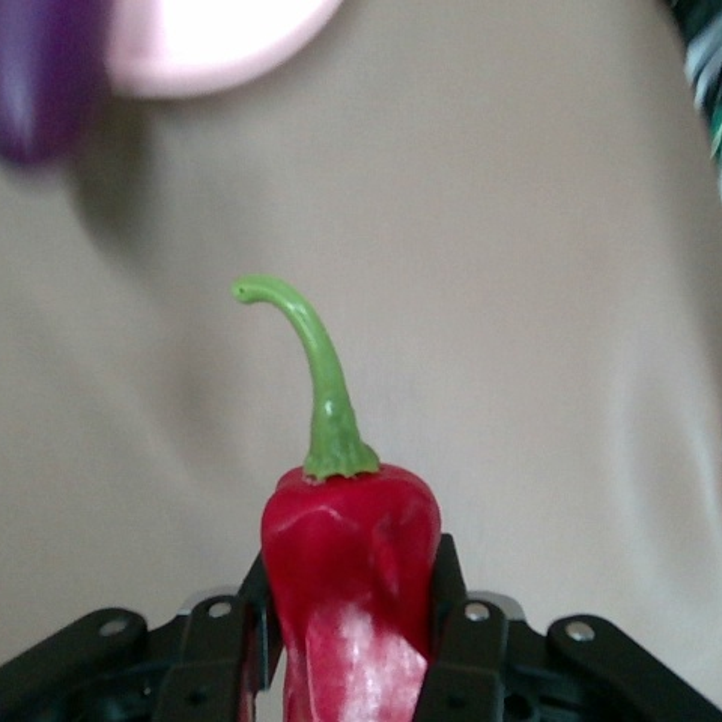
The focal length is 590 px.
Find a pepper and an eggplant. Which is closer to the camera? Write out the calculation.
Pepper: at (351, 579), depth ≈ 11.7 cm
Eggplant: at (39, 75), depth ≈ 20.0 cm
Depths: 11.7 < 20.0
Closer: pepper
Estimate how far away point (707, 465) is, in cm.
38.7
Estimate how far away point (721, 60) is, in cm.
31.4
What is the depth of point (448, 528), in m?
0.349
